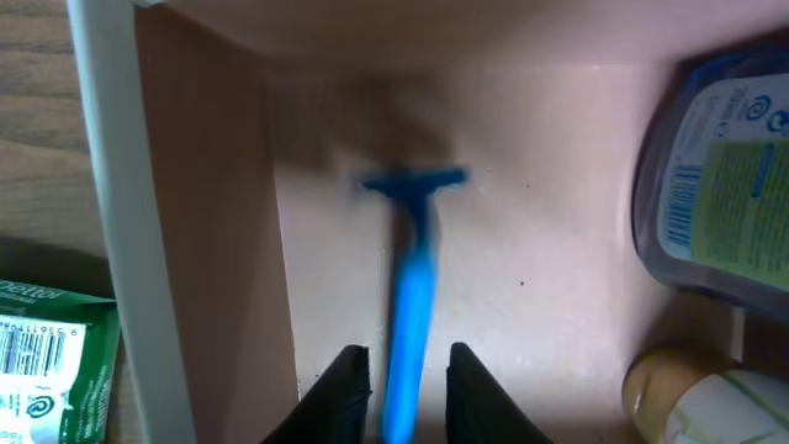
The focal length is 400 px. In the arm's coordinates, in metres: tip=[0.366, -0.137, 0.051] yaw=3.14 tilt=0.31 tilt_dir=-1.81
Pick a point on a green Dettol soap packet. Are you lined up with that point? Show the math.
Green Dettol soap packet: at (58, 324)
Going straight down, the gripper lands at: (382, 286)
Offset right in the picture ~ -0.102 m
Offset up in the picture ~ -0.003 m
Picture right, in the arm's axes = (cos(yaw), sin(yaw)) = (cos(3.14), sin(3.14)) = (-1.000, 0.002)
Picture up, in the arm's axes = (-sin(yaw), cos(yaw)) = (-0.002, -1.000)
Move = offset right * picture right + offset up * picture up = -0.102 * (-1.000, 0.002) + (-0.003) * (-0.002, -1.000) = (0.102, 0.003) m
Goal = tip + move = (0.366, -0.137) + (0.102, 0.003) = (0.468, -0.134) m
Length of the move = sqrt(0.102**2 + 0.003**2) = 0.102 m
Lined up (within 0.02 m)? 0.102 >= 0.02, so no
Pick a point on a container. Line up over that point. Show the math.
Container: at (255, 99)
Going straight down, the gripper lands at: (382, 286)
Offset right in the picture ~ -0.041 m
Offset up in the picture ~ 0.067 m
Picture right, in the arm's axes = (cos(yaw), sin(yaw)) = (cos(3.14), sin(3.14)) = (-1.000, 0.002)
Picture up, in the arm's axes = (-sin(yaw), cos(yaw)) = (-0.002, -1.000)
Move = offset right * picture right + offset up * picture up = -0.041 * (-1.000, 0.002) + 0.067 * (-0.002, -1.000) = (0.041, -0.067) m
Goal = tip + move = (0.366, -0.137) + (0.041, -0.067) = (0.407, -0.204) m
Length of the move = sqrt(0.041**2 + (-0.067)**2) = 0.079 m
Lined up before moving (within 0.02 m)? 0.079 >= 0.02, so no
